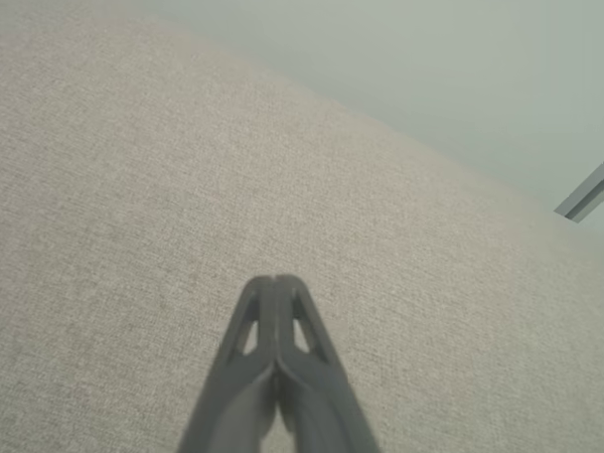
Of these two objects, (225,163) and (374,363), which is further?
(225,163)

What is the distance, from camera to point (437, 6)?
76.2 cm

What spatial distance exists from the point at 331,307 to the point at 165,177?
0.12 metres

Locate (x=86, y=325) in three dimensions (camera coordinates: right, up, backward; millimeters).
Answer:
(-87, -40, -192)

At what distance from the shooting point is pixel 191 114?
1.103 feet

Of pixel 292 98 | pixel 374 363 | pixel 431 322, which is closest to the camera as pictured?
pixel 374 363

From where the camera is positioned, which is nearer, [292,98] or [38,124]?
[38,124]

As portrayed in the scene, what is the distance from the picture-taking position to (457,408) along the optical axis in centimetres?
25.2

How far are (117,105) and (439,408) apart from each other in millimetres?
259

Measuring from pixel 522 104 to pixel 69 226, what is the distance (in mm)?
806

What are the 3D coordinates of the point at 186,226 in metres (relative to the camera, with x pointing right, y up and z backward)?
(-0.061, 0.000, -0.253)

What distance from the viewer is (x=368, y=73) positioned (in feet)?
2.71

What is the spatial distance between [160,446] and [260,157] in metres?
0.21

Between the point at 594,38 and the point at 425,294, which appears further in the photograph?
the point at 594,38

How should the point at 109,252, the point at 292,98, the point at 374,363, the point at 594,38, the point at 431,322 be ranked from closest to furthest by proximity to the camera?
the point at 109,252
the point at 374,363
the point at 431,322
the point at 292,98
the point at 594,38

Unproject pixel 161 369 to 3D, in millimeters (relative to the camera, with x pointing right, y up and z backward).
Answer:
(-58, -58, -194)

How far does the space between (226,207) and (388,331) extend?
11.4 centimetres

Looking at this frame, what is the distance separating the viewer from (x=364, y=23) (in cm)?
78.2

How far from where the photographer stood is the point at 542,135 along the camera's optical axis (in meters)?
0.87

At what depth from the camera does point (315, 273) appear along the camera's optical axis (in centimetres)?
27.1

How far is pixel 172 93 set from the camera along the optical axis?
0.35 m

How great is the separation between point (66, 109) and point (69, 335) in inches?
5.97

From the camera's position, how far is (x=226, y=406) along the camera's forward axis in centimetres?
6.9
